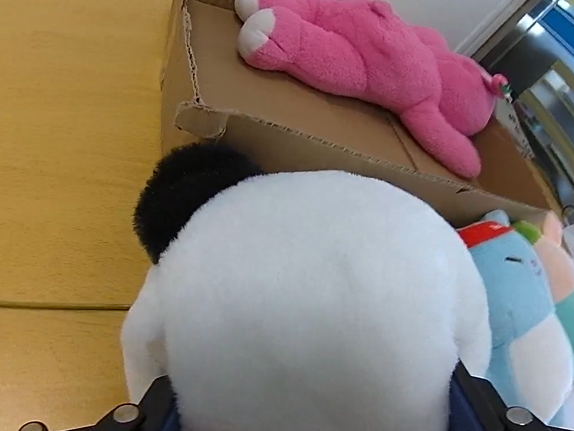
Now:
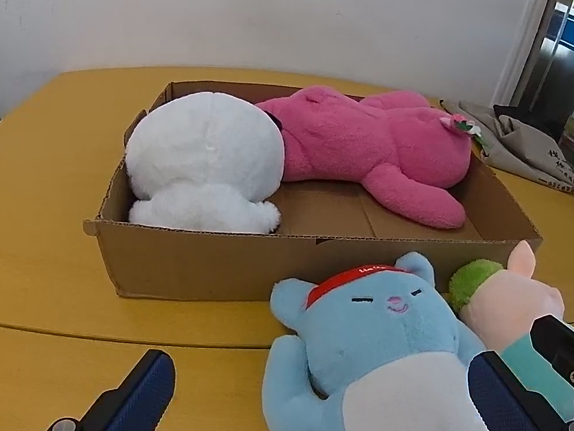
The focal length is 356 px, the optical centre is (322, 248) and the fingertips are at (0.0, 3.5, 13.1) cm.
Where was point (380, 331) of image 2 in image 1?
[532, 294]
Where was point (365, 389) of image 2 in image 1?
[525, 347]
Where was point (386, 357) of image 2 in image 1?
[537, 319]
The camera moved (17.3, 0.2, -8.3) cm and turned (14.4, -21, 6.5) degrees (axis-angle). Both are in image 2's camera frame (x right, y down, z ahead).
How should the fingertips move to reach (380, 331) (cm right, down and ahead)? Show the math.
Match in image 1: (532, 294)
Lens distortion: too large to triangulate
Depth ≈ 21.4 cm
Right of the camera ≈ 3.6 cm
Down from the camera ≈ 5.1 cm
Offset = (right, down, depth) − fingertips = (3.6, 5.1, 21.4) − (0.0, 3.5, 13.1) = (3.6, 1.6, 8.3) cm
Would the fingertips close on that exact spot? no
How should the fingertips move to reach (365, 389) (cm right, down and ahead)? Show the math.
Match in image 1: (525, 347)
Lens distortion: too large to triangulate
Depth ≈ 19.7 cm
Right of the camera ≈ 2.5 cm
Down from the camera ≈ 8.3 cm
Offset = (right, down, depth) − fingertips = (2.5, 8.3, 19.7) − (0.0, 3.5, 13.1) = (2.5, 4.8, 6.6) cm
Would the fingertips close on that exact spot? no
